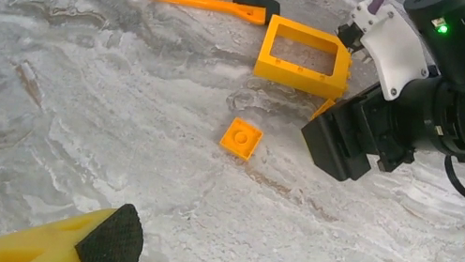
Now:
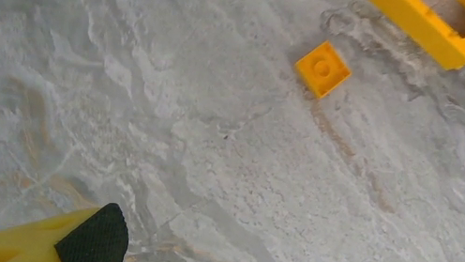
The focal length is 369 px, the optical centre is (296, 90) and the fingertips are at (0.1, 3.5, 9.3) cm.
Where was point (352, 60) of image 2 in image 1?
[261, 123]
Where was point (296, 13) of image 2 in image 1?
[208, 106]
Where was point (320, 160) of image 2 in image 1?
[266, 204]
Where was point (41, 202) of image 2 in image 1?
out of view
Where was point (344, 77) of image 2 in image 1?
[259, 137]
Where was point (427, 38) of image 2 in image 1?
[309, 86]
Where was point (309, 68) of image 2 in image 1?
[231, 141]
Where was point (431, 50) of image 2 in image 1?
[316, 92]
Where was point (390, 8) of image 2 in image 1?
[274, 76]
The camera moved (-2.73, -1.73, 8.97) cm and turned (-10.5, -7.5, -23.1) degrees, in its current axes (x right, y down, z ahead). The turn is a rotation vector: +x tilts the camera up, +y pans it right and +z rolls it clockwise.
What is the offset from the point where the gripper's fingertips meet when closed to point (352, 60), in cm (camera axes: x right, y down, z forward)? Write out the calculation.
In image 1: (261, 123)
Lens distortion: small
With the camera's turn undone = (261, 123) rotated by (10.5, 7.5, 23.1) degrees = (312, 50)
Disparity in x = 312 - 352 = -40 px
Pixels from centre = 312 - 296 = 16 px
Depth = (focal length · move right - pixels from centre · move ahead) / disparity = (369 · (-2.73) - 16 · 8.97) / (-40) = (-1007.37 - 143.52) / (-40) = -1150.89 / (-40) = 28.8 cm
Right of the camera = (x - centre x) · depth / focal length = (352 - 296) · 28.8 / 369 = 4.4 cm
Down from the camera = (y - centre y) · depth / focal length = (60 - 90) · 28.8 / 369 = -2.3 cm
From the fingertips = (right, down, depth) - fingertips = (4.4, -2.3, 28.8) - (0.1, 3.5, 9.3) = (4.3, -5.8, 19.5) cm
Is that point where the fingertips would close? no
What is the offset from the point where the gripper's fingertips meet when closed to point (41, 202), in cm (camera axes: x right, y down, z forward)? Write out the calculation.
In image 1: out of view, so can't triangulate
Depth by eye ≈ 22.2 cm
Right of the camera ≈ -15.5 cm
Down from the camera ≈ 6.8 cm
From the fingertips = (right, down, depth) - fingertips = (-15.5, 6.8, 22.2) - (0.1, 3.5, 9.3) = (-15.6, 3.3, 12.9) cm
Is that point where the fingertips would close? no
